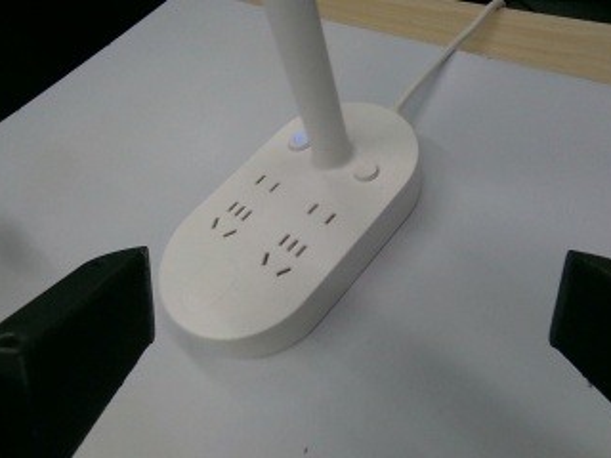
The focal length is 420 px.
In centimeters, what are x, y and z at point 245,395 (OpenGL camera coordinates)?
(-3.1, -8.5, -21.2)

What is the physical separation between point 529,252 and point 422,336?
0.073m

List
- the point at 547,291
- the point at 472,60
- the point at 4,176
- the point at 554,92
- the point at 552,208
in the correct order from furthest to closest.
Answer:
the point at 4,176 > the point at 472,60 > the point at 554,92 > the point at 552,208 > the point at 547,291

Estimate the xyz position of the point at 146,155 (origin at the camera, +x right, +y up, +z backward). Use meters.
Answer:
(-0.134, 0.062, -0.348)

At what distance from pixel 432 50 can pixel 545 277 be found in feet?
0.690

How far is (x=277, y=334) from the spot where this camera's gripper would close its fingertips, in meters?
0.105

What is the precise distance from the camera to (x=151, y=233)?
0.295 meters

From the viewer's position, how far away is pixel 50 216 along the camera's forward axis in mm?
335

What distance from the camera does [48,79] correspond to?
54.0 centimetres

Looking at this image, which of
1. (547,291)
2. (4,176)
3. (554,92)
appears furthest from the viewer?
(4,176)

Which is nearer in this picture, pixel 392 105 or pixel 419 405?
pixel 419 405

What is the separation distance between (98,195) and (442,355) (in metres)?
0.283

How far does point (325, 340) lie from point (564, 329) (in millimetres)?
143

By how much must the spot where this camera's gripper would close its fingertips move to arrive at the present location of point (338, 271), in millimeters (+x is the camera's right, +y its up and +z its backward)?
(7, -15, -99)

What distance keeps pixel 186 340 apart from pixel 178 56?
316mm

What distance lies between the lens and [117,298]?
78mm

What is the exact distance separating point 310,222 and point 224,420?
4.35 inches

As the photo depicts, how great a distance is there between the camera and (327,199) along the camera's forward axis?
232 mm

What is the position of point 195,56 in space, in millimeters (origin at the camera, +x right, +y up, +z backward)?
(-112, 176, -422)

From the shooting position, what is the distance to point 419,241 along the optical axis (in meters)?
0.237

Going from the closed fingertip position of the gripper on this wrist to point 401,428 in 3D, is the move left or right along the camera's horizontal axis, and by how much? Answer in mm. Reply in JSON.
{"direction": "right", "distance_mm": 34}

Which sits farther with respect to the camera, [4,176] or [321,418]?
[4,176]

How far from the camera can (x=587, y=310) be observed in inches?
3.20

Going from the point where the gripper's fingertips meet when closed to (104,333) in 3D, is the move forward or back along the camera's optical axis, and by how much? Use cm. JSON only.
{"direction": "back", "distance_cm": 3.8}

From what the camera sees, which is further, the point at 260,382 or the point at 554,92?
the point at 554,92

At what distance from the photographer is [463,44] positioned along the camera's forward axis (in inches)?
12.94

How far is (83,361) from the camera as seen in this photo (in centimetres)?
6.9
